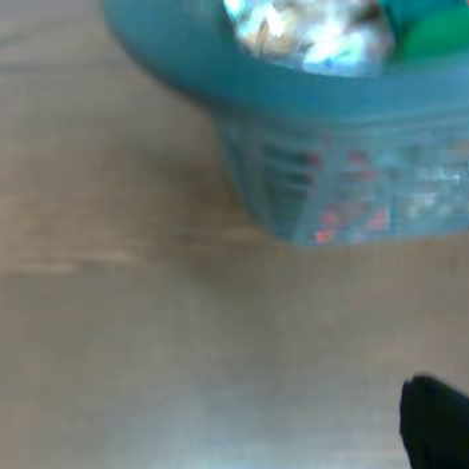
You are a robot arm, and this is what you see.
[request] Across and up/down, how far is the basket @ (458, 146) from where the TCP is pointing? No need to be exact. Spell it out.
[reply] one hundred six millimetres to the right / thirty-one millimetres up
[request] How far does the hand have to reach forward to get level with the basket? No need to be exact. Spell it out.
[reply] ninety-nine millimetres
